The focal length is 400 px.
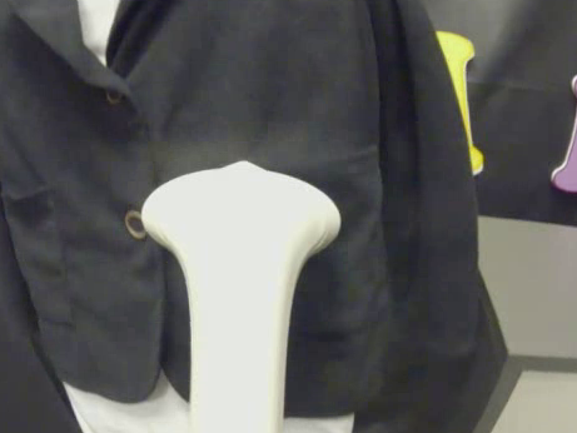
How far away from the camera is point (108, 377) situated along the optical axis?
1.199 ft

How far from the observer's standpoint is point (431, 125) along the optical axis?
11.27 inches

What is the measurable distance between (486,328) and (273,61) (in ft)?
0.964

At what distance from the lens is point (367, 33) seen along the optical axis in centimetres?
27.0

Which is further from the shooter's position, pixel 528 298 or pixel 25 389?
pixel 25 389

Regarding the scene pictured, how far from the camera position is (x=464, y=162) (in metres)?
0.283

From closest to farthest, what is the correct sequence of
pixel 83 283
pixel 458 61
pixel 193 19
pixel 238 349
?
pixel 238 349
pixel 193 19
pixel 83 283
pixel 458 61

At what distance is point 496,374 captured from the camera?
0.267 metres

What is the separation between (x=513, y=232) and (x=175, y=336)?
0.423 m

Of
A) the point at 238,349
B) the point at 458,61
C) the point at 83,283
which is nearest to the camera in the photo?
the point at 238,349

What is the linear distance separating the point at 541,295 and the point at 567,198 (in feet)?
1.979

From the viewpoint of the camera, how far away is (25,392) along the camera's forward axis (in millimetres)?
777

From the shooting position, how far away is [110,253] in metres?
0.313

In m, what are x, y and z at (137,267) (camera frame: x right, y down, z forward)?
(-0.122, 0.044, 0.309)

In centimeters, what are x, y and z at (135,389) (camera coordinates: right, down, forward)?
(-15.7, 20.1, 35.8)

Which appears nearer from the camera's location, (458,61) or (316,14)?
(316,14)

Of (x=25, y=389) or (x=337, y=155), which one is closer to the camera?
(x=337, y=155)

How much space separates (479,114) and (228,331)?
0.795 meters

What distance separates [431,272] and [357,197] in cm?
9.8

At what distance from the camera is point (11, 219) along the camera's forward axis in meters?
0.321

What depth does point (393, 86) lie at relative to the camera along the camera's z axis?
11.58 inches

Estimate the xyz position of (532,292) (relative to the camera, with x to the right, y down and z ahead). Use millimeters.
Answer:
(238, 68, 331)

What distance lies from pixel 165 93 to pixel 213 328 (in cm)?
21.6
